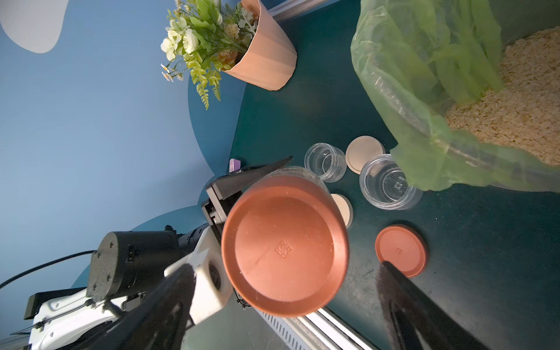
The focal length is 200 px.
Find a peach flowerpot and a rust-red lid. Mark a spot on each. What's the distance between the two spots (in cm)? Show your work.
Peach flowerpot: pixel (265, 67), depth ≈ 54.8 cm
Rust-red lid: pixel (284, 239), depth ≈ 11.5 cm
Difference across the image ≈ 29.5 cm
Depth difference = 54.8 - 11.5 = 43.3 cm
Straight-line distance = sqrt(difference across the image^2 + depth difference^2) = sqrt(29.5^2 + 43.3^2) = 52.4 cm
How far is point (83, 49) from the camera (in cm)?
49.6
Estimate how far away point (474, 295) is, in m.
0.295
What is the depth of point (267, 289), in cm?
12.0
